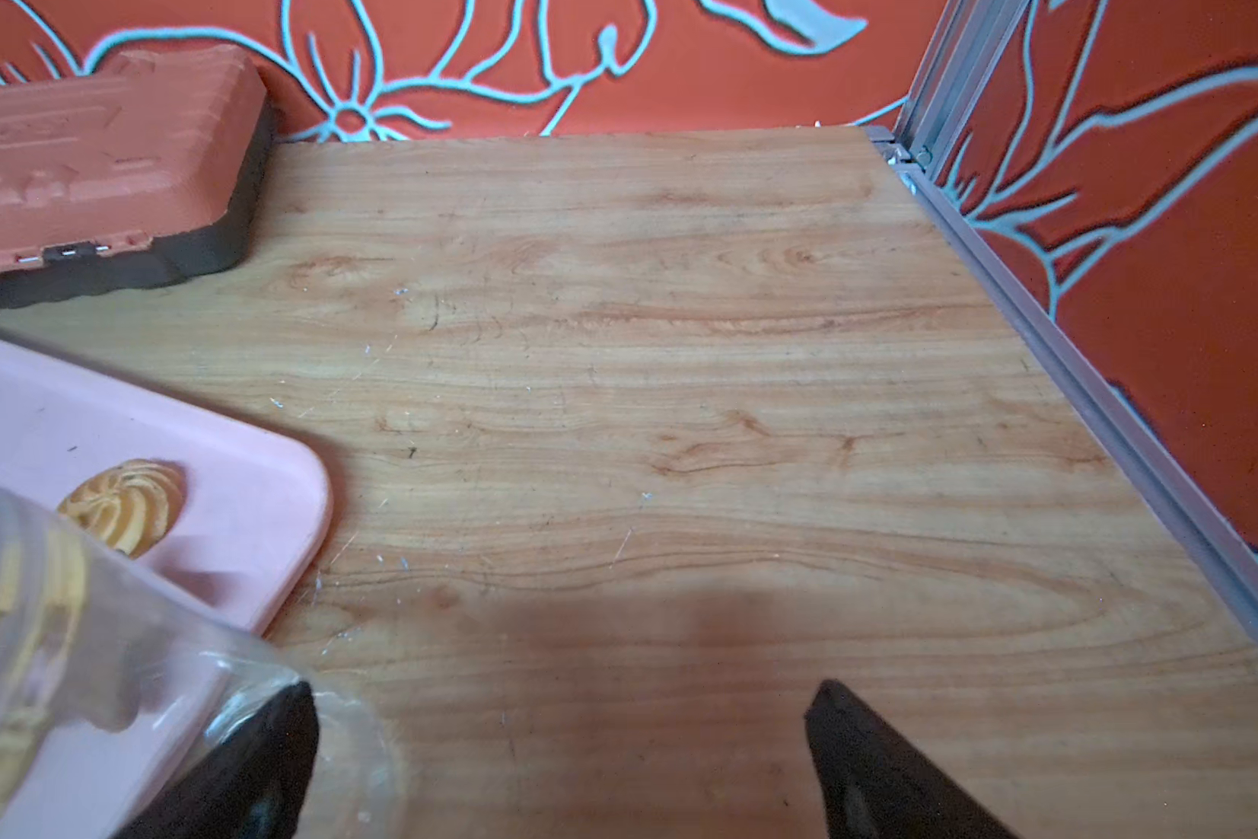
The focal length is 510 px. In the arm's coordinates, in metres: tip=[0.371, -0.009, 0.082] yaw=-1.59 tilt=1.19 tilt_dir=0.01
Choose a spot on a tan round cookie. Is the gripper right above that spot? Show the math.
Tan round cookie: pixel (124, 505)
Going straight down, the gripper lands at: (576, 777)
Gap right in the picture ≈ -0.161 m
Gap up in the picture ≈ 0.073 m
Picture right, in the arm's axes = (cos(yaw), sin(yaw)) = (cos(-1.59), sin(-1.59)) = (-0.019, -1.000)
Picture up, in the arm's axes = (-sin(yaw), cos(yaw)) = (1.000, -0.019)
Move = gap right * picture right + gap up * picture up = -0.161 * (-0.019, -1.000) + 0.073 * (1.000, -0.019) = (0.076, 0.160) m
New position = tip + move = (0.371, -0.009) + (0.076, 0.160) = (0.447, 0.151) m
Distance to move = sqrt(0.076^2 + 0.160^2) = 0.177 m
Lined up (within 0.02 m)? 0.177 >= 0.02, so no
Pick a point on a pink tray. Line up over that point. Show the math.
Pink tray: pixel (23, 401)
Going straight down, the gripper lands at: (576, 777)
Gap right in the picture ≈ -0.253 m
Gap up in the picture ≈ 0.132 m
Picture right, in the arm's axes = (cos(yaw), sin(yaw)) = (cos(-1.59), sin(-1.59)) = (-0.019, -1.000)
Picture up, in the arm's axes = (-sin(yaw), cos(yaw)) = (1.000, -0.019)
Move = gap right * picture right + gap up * picture up = -0.253 * (-0.019, -1.000) + 0.132 * (1.000, -0.019) = (0.137, 0.250) m
New position = tip + move = (0.371, -0.009) + (0.137, 0.250) = (0.508, 0.241) m
Distance to move = sqrt(0.137^2 + 0.250^2) = 0.285 m
Lined up to begin with (within 0.02 m)? 0.285 >= 0.02, so no
